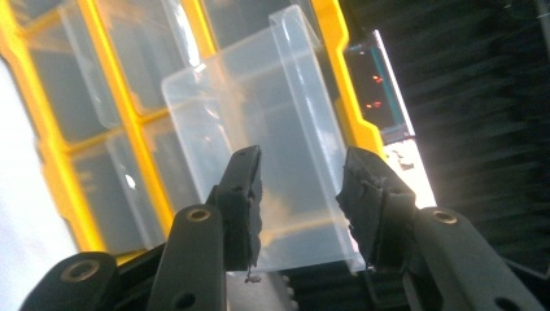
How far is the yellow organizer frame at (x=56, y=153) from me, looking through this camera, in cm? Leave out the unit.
27.7

